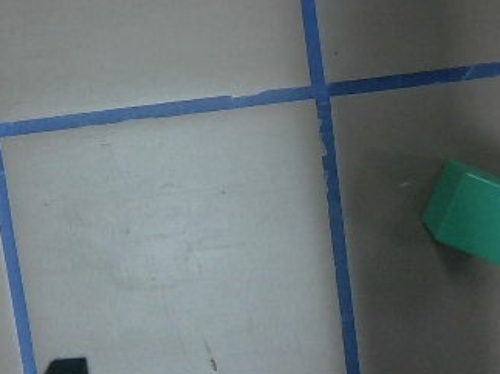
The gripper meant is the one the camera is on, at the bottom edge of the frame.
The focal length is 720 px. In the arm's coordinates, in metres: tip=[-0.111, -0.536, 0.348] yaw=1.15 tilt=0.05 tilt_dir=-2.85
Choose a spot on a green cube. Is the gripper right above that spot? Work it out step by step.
Green cube: pixel (476, 214)
Spot straight below the gripper: (283, 153)
Offset right in the image ≈ 0.123 m
Offset up in the image ≈ -0.035 m
Image right, in the arm's axes = (cos(yaw), sin(yaw)) = (cos(1.15), sin(1.15)) = (0.408, 0.913)
Image up, in the arm's axes = (-sin(yaw), cos(yaw)) = (-0.913, 0.408)
Move = offset right × image right + offset up × image up = 0.123 × (0.408, 0.913) + (-0.035) × (-0.913, 0.408) = (0.082, 0.098) m
New position = tip + move = (-0.111, -0.536) + (0.082, 0.098) = (-0.029, -0.438) m
Distance to move = √(0.082² + 0.098²) = 0.128 m
Lined up (within 0.02 m)? 0.128 ≥ 0.02, so no
